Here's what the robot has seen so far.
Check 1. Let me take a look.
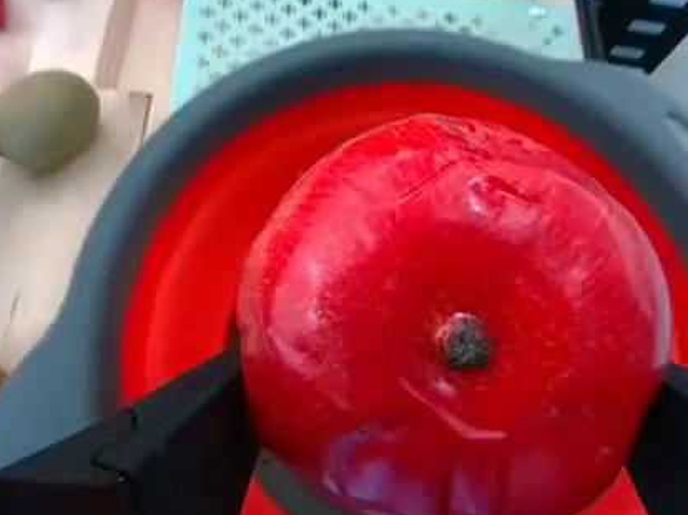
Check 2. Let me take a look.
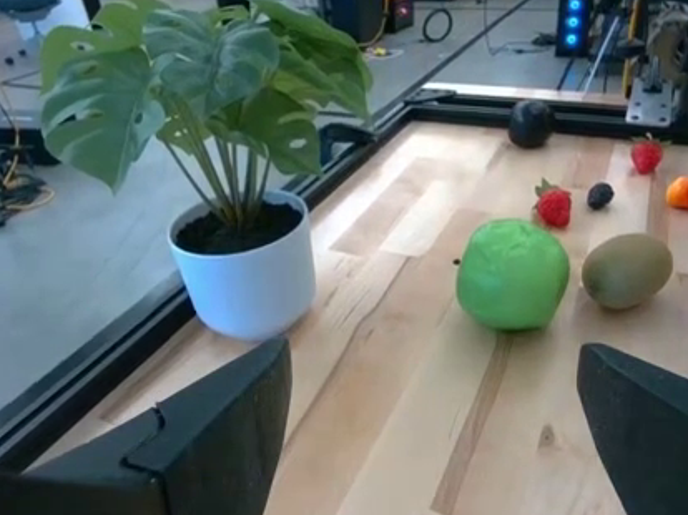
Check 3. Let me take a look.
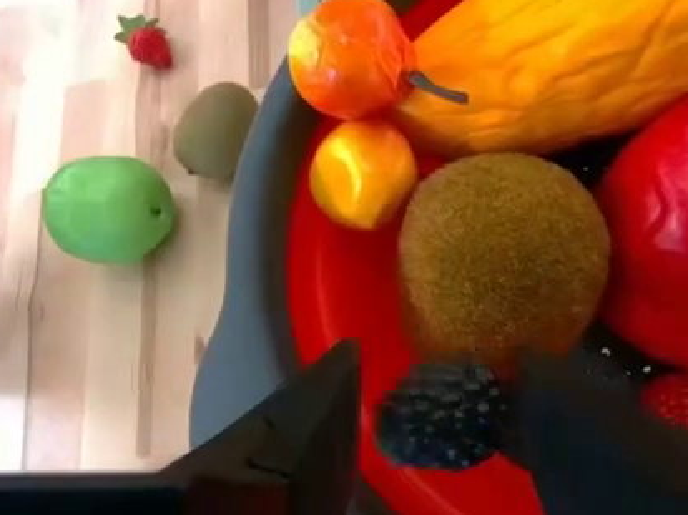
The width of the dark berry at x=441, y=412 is 25 mm.
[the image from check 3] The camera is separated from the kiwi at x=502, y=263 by 124 mm.
